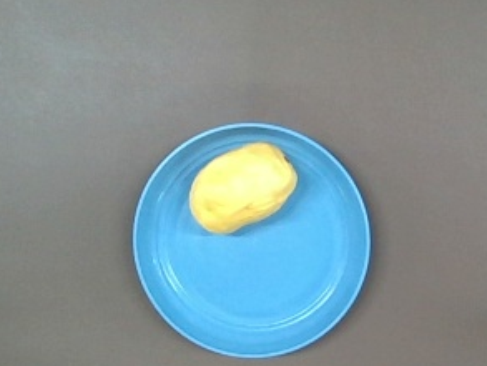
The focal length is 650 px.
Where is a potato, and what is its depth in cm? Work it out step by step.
Pixel: (241, 188)
Edges: (191, 212), (289, 163)
Size in the image = √((289 - 191)² + (212 - 163)²) = 110 px
True size ≈ 8.9 cm
Distance = focal length × true size / size in the image = 650 × 8.9 / 110 = 52.6 cm
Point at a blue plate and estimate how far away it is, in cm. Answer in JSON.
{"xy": [286, 293], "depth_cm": 56.1}
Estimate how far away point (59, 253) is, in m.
0.56
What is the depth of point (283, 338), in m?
0.56
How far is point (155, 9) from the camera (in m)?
0.54
